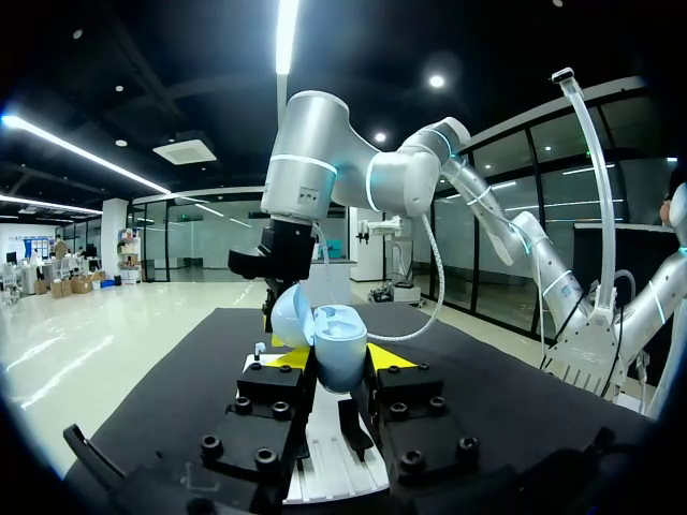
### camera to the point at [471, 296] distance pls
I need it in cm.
around 259.2 cm

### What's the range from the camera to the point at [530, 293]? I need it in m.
around 1.784 m

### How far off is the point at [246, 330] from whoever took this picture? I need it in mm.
around 510 mm

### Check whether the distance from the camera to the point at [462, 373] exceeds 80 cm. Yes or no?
no

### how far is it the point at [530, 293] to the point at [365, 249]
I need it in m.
around 3.317 m

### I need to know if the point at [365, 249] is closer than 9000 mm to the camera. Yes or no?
yes

